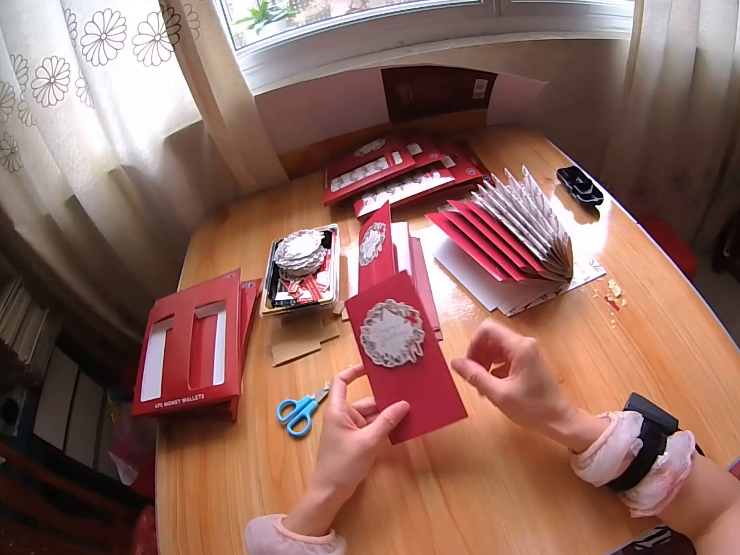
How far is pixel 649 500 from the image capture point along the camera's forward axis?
21.7 centimetres

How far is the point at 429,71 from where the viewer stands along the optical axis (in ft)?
2.267

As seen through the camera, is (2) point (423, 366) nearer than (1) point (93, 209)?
Yes

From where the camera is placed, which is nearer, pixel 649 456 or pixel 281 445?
pixel 649 456

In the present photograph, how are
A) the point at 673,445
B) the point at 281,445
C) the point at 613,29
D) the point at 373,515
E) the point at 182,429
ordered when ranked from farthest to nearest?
the point at 613,29
the point at 182,429
the point at 281,445
the point at 373,515
the point at 673,445

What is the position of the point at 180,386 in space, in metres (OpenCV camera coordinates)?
(-0.267, 0.148, 0.446)

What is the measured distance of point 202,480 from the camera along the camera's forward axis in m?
0.395

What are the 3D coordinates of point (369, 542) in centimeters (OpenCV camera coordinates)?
(-1.0, 27.7, 31.3)

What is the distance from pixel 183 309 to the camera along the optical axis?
53.1 centimetres

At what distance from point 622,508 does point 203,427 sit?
0.543m

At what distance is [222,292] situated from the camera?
54.8 centimetres

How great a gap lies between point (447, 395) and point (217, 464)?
1.027 ft

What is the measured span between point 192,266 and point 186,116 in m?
0.318

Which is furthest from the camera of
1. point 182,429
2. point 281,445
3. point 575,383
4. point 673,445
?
point 182,429

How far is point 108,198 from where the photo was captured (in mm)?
701

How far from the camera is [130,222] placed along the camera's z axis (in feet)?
2.525

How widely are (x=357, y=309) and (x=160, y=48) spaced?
676 mm

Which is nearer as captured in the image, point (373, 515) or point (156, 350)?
point (373, 515)

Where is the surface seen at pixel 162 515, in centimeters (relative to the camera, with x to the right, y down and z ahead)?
(-29.9, 32.2, 36.7)

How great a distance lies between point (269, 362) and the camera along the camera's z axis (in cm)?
50.3

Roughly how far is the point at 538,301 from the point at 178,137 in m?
0.769

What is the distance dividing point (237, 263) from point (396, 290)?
393 millimetres

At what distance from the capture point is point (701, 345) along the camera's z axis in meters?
0.340
